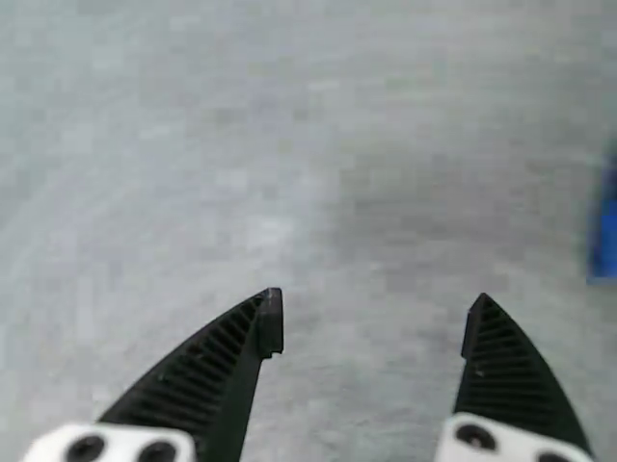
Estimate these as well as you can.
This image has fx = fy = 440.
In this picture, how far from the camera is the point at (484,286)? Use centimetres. 15.4 centimetres
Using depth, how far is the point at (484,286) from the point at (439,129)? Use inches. 2.3 inches
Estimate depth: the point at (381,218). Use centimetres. 14.6 centimetres
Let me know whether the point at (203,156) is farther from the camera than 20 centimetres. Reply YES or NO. NO
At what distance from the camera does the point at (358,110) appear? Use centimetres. 13.5 centimetres
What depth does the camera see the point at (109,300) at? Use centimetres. 16.1 centimetres
